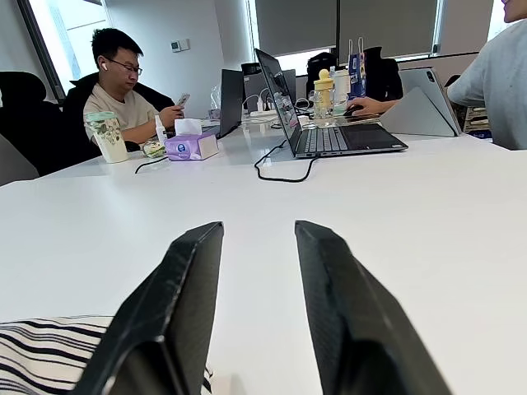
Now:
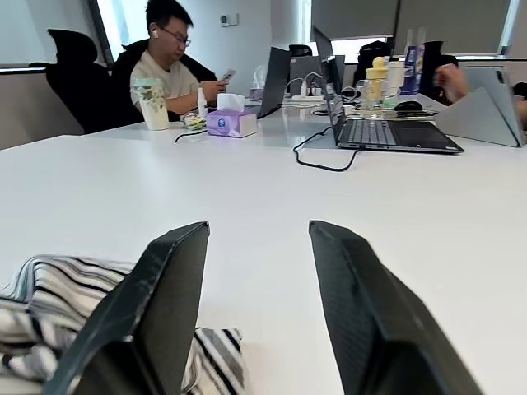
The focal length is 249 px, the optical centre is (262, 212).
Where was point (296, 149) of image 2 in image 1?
[257, 165]
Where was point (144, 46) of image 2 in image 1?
[95, 79]
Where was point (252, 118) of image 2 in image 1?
[211, 140]
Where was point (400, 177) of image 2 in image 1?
[354, 179]
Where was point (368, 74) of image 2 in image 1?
[316, 86]
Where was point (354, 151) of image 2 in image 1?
[310, 160]
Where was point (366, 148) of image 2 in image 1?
[321, 156]
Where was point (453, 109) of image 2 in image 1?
[394, 110]
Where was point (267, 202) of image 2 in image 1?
[232, 222]
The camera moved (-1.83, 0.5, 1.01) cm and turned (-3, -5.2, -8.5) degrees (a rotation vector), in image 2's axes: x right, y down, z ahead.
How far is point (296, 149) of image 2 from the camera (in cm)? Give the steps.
In image 1: (257, 165)
Lens distortion: small
Corrected for the turn = (257, 165) rotated by (3, 5.2, 8.5) degrees = (288, 153)
Parallax in x = 288 - 296 = -8 px, too small to triangulate
Depth by eye ≈ 59.4 cm
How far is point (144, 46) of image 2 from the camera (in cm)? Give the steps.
In image 1: (95, 79)
Lens distortion: small
Corrected for the turn = (95, 79) rotated by (3, 5.2, 8.5) degrees = (143, 48)
Parallax in y = 48 - 46 = 2 px, too small to triangulate
Depth by eye ≈ 116.5 cm
